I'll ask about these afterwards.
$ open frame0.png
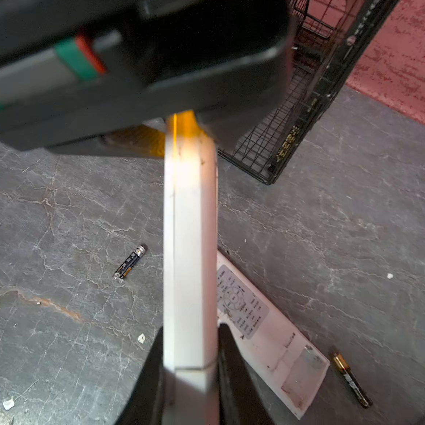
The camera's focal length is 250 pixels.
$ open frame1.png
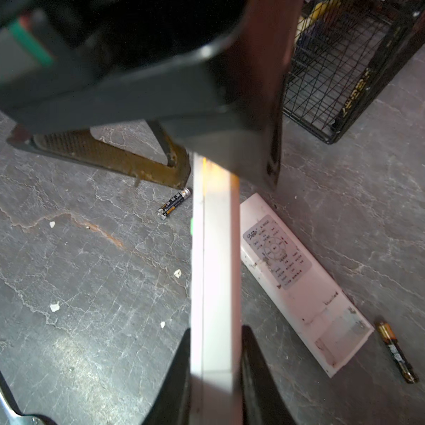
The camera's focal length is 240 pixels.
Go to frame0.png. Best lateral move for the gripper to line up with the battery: left.
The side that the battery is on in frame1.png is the right.
